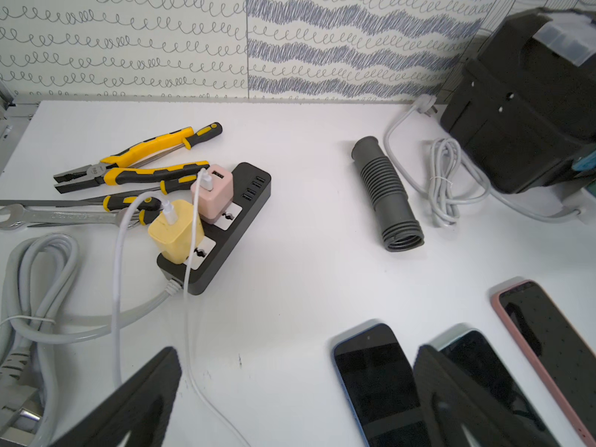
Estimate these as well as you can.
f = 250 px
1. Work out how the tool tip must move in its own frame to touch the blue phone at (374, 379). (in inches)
2.9 in to the right, 5.8 in down, 3.4 in forward
